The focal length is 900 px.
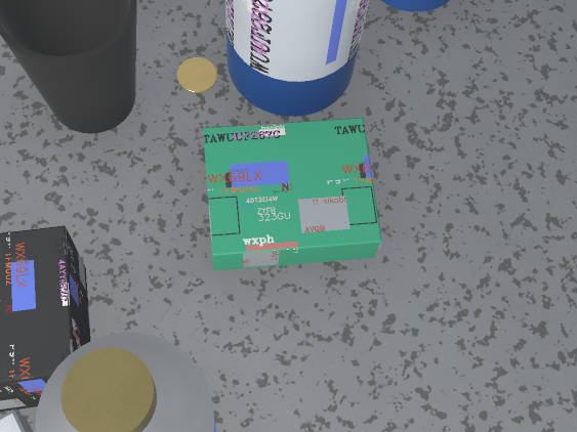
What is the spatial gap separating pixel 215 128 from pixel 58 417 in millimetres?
208

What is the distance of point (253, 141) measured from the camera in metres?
0.49

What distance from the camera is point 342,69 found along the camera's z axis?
495 millimetres

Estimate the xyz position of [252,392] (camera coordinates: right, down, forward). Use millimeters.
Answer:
(-18, 91, 462)

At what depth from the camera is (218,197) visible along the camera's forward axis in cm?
47.3

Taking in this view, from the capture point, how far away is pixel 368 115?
1.725 feet

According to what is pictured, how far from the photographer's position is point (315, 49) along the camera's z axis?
458mm

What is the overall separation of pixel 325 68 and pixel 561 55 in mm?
165

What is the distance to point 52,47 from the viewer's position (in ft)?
1.64

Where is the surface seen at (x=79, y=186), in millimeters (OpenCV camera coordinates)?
(-116, -16, 499)

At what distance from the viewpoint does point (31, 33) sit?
0.48m

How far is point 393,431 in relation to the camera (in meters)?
0.46

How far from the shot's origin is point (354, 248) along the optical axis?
473 mm

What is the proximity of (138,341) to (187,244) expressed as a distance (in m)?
0.15

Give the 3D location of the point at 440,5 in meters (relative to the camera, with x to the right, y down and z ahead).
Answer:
(0.095, -0.132, 0.556)

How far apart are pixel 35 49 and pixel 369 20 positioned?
7.87 inches
